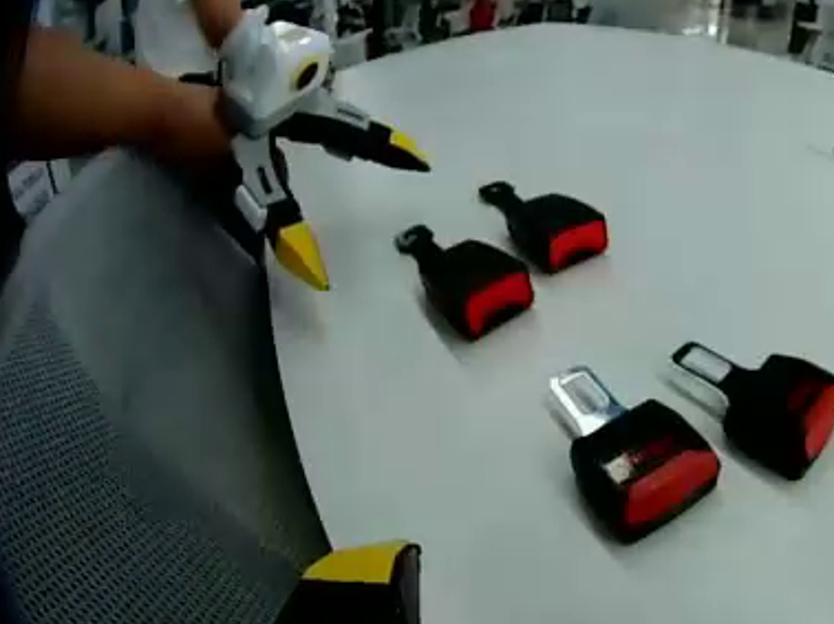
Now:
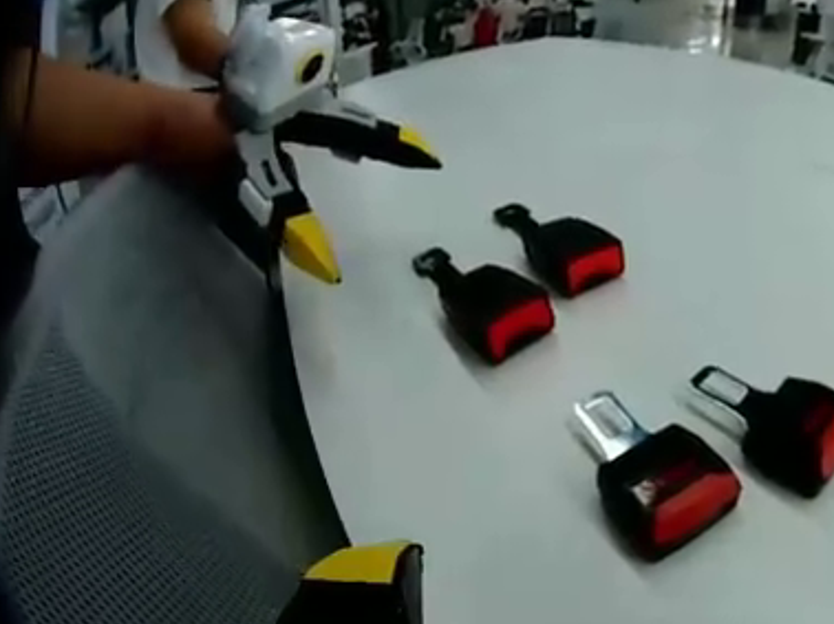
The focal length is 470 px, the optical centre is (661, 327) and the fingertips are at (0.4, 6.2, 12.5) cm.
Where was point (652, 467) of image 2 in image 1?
[627, 443]
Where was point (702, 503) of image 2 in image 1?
[680, 482]
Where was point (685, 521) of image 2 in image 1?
[661, 500]
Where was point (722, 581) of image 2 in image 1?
[704, 564]
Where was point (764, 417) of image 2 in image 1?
[747, 395]
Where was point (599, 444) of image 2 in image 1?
[574, 420]
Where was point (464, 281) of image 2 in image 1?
[444, 256]
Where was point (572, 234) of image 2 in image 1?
[556, 210]
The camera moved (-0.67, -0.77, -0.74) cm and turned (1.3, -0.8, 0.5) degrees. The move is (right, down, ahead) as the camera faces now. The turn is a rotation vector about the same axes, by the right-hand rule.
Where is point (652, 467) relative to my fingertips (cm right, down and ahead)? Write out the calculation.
Same point in image 1: (627, 443)
Lens distortion: small
Without the rotation = (627, 443) rotated by (-1.3, 0.8, -0.5) degrees = (634, 455)
Disparity in x = 634 - 652 = -18 px
Pixels from centre = 634 - 661 = -27 px
Depth = (focal length * move right - pixels from centre * move ahead) / disparity = (470 * (-0.67) - (-27) * (-0.74)) / (-18) = (-314.9 - 19.98) / (-18) = -334.88 / (-18) = 18.6 cm
Right of the camera: about -0.4 cm
Down from the camera: about 5.7 cm
Offset = (right, down, depth) - fingertips = (-0.4, 5.7, 18.6) - (0.4, 6.2, 12.5) = (-0.8, -0.5, 6.1) cm
Between the fingers? no
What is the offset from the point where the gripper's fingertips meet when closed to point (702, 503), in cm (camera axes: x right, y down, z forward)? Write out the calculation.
Same point in image 1: (680, 482)
Lens distortion: too large to triangulate
Depth: about 18.7 cm
Right of the camera: about 1.7 cm
Down from the camera: about 7.4 cm
Offset = (right, down, depth) - fingertips = (1.7, 7.4, 18.7) - (0.4, 6.2, 12.5) = (1.3, 1.2, 6.2) cm
Between the fingers? no
